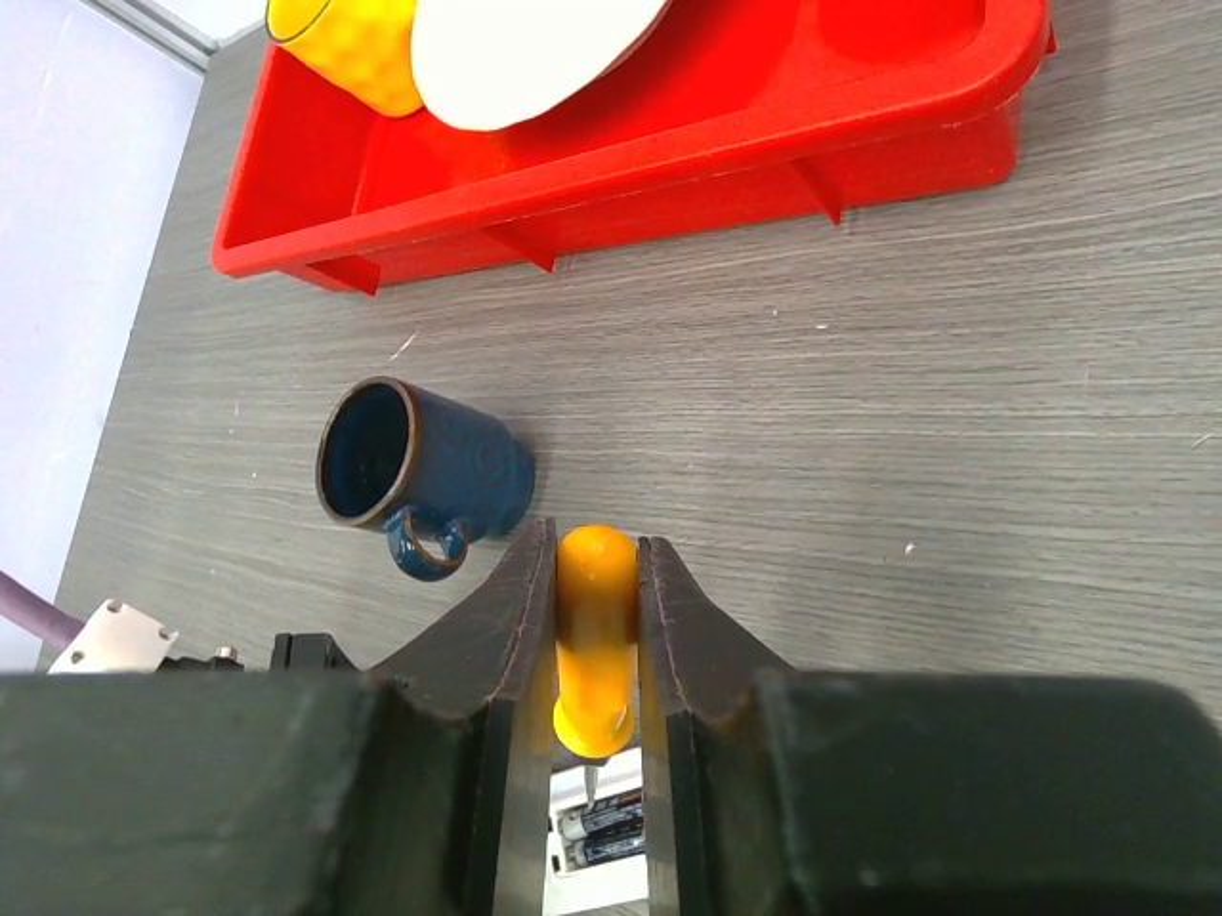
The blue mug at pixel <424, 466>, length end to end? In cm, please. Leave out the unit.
9.3

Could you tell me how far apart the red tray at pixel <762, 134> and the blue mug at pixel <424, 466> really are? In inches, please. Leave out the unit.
6.7

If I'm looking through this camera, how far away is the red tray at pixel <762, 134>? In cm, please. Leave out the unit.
22.6

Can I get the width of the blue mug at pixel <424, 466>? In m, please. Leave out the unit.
0.065

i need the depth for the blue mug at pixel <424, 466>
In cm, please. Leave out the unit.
29.3

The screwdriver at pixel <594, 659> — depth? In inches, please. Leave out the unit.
5.2

